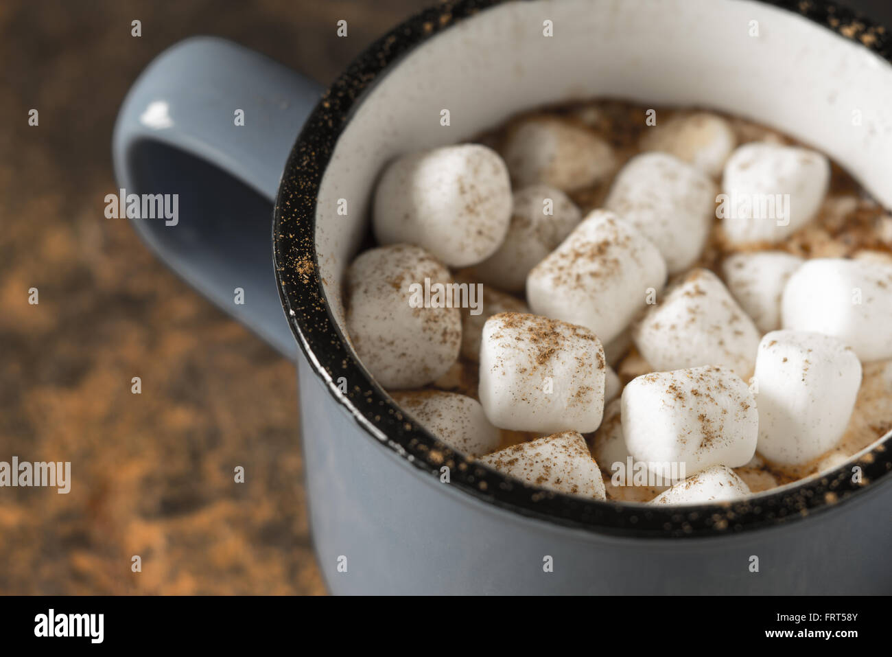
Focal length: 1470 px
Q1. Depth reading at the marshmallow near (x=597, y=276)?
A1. From the lens, the marshmallow near (x=597, y=276) is about 6.7 in away.

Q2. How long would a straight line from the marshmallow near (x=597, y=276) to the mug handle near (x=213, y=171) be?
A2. Straight-line distance, the marshmallow near (x=597, y=276) to the mug handle near (x=213, y=171): 2.3 in.

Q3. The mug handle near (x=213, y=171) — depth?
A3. The depth at the mug handle near (x=213, y=171) is 7.8 in.

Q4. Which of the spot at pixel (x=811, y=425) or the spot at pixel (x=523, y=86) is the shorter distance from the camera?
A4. In the comparison between the spot at pixel (x=811, y=425) and the spot at pixel (x=523, y=86), the closer to the camera is the spot at pixel (x=811, y=425).

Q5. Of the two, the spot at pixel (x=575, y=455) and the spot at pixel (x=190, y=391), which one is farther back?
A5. Depth comparison of the spot at pixel (x=575, y=455) and the spot at pixel (x=190, y=391): the farther is the spot at pixel (x=190, y=391).

